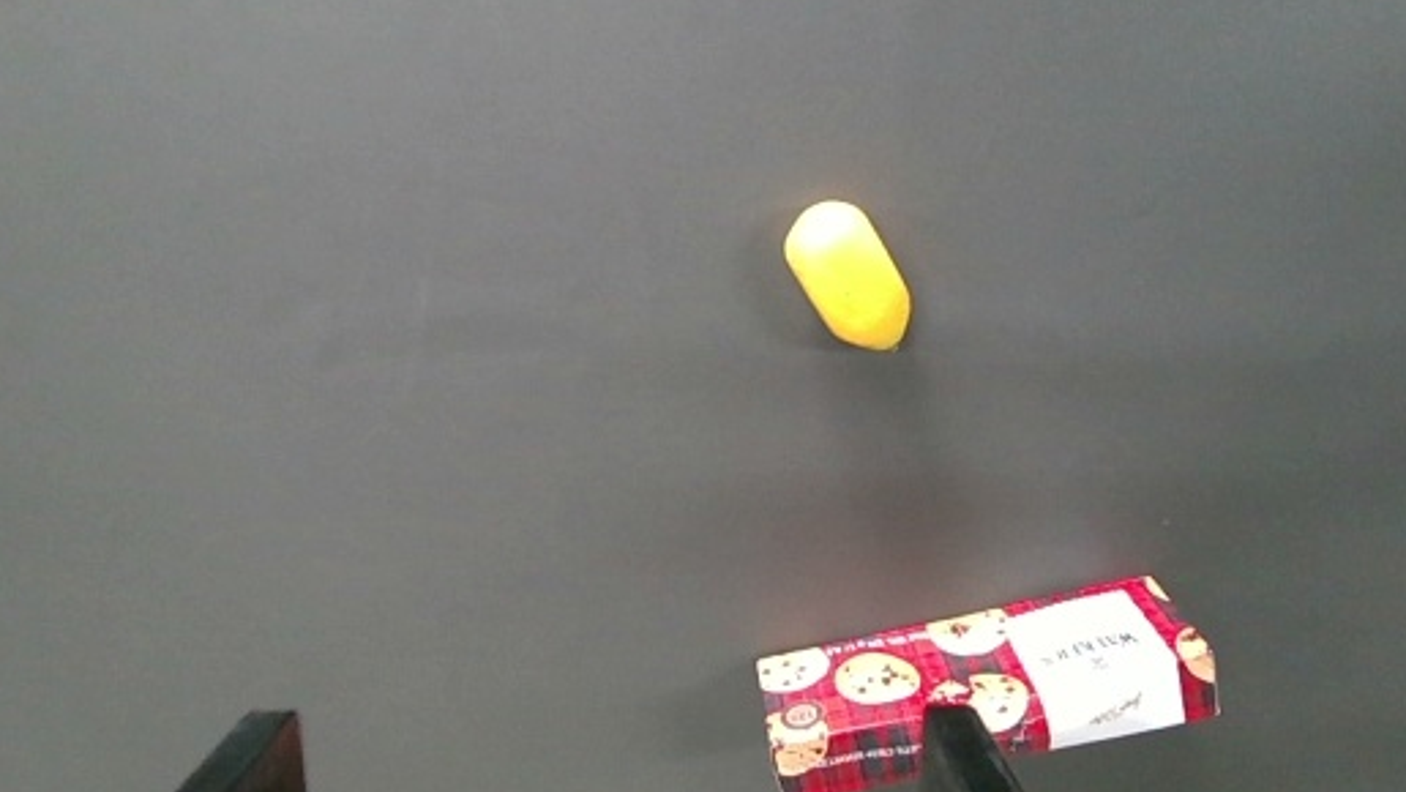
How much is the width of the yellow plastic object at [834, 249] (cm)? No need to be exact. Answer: 4
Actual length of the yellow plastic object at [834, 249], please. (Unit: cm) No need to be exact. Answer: 9
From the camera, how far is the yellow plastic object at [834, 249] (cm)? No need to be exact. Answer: 53
